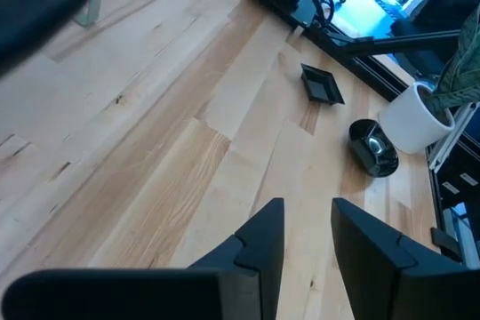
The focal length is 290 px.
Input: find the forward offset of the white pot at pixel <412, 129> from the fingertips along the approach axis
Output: 34.1 cm.
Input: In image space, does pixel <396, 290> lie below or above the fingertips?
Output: Below.
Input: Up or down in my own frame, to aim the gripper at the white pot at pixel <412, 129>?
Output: Down.
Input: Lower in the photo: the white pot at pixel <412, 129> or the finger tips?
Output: The finger tips.
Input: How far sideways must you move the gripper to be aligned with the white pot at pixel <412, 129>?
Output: 18.9 cm to the right.
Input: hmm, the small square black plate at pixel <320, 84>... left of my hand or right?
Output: Right.
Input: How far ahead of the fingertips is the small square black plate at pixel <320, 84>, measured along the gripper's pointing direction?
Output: 35.3 cm.
